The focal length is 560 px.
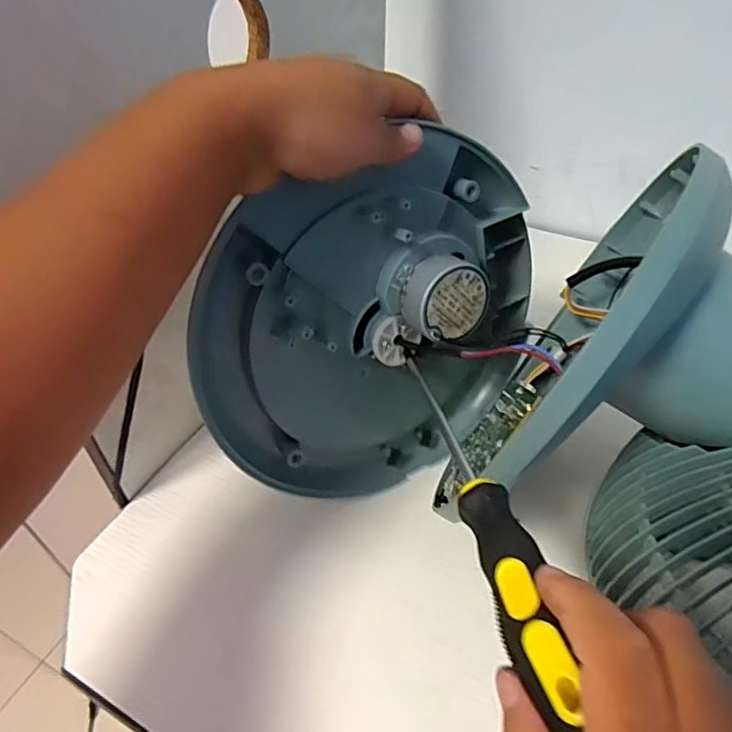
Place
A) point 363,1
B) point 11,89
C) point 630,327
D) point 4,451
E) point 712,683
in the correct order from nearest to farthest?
point 712,683 < point 4,451 < point 630,327 < point 11,89 < point 363,1

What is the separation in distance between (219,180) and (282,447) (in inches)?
7.12

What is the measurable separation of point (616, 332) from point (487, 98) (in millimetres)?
480

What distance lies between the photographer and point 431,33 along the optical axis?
56.5 centimetres

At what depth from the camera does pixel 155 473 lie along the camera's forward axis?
1.397 feet

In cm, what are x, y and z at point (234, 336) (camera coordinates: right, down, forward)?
(-7.4, -1.7, 31.6)

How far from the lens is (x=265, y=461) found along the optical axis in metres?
0.356

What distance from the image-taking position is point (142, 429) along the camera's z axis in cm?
39.6

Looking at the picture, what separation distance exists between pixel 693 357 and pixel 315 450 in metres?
0.225

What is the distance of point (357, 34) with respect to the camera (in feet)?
1.535

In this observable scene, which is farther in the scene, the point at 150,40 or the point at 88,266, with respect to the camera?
the point at 150,40

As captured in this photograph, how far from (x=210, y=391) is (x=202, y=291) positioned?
61 millimetres

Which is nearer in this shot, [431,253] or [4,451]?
[4,451]

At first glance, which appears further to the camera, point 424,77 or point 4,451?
point 424,77

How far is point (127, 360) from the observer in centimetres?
22.9

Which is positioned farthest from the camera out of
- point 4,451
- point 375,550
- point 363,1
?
point 363,1

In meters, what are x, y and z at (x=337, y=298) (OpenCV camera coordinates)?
(-0.016, -0.038, 0.318)

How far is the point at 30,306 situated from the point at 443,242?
0.720 ft

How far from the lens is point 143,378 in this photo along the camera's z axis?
377 millimetres

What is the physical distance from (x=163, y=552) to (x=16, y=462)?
0.209m

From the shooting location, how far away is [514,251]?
390 millimetres

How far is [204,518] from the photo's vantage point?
0.397 m

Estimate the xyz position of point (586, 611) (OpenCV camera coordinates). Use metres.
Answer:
(0.063, 0.071, 0.162)
